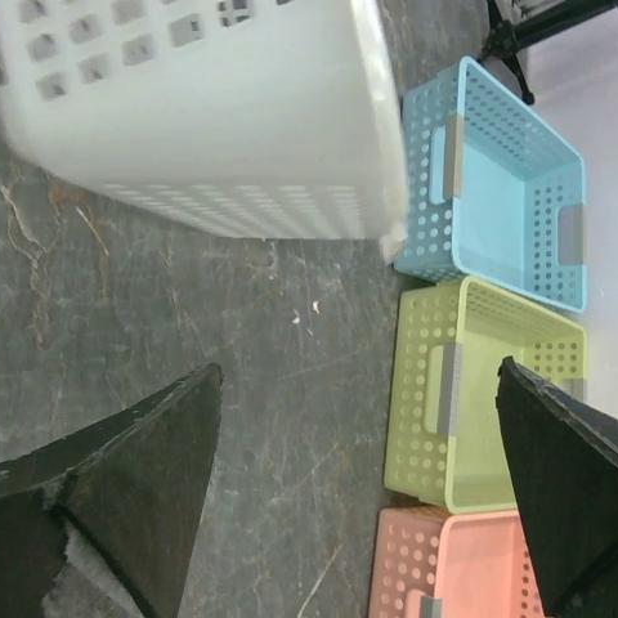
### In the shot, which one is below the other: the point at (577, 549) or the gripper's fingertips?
the point at (577, 549)

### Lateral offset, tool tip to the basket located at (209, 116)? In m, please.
0.036 m to the left

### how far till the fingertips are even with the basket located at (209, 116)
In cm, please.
around 4.1 cm

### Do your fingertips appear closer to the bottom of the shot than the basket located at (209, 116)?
yes

